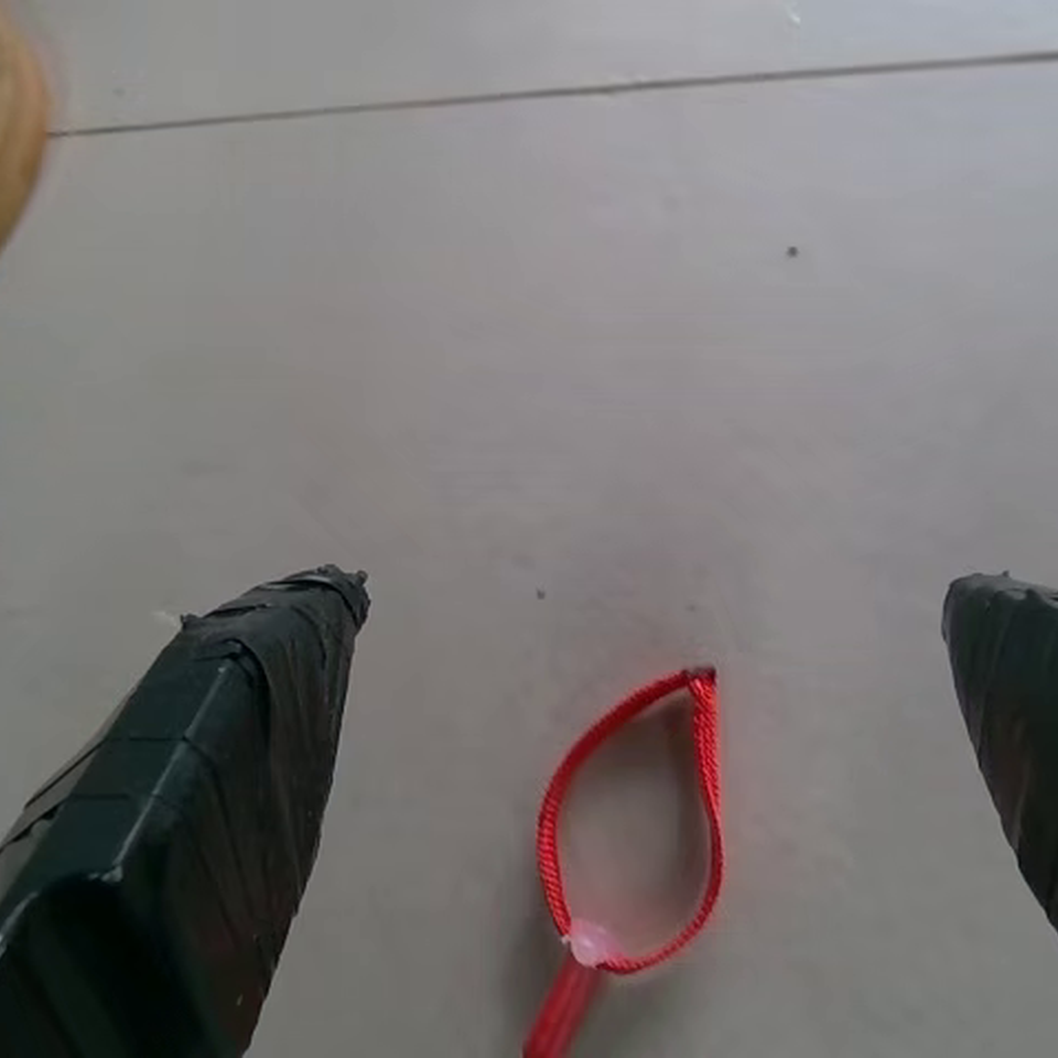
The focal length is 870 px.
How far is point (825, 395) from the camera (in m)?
0.177
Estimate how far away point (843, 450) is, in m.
0.172
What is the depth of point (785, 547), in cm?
16.4
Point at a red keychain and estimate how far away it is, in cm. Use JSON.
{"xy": [594, 957], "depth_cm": 13.3}
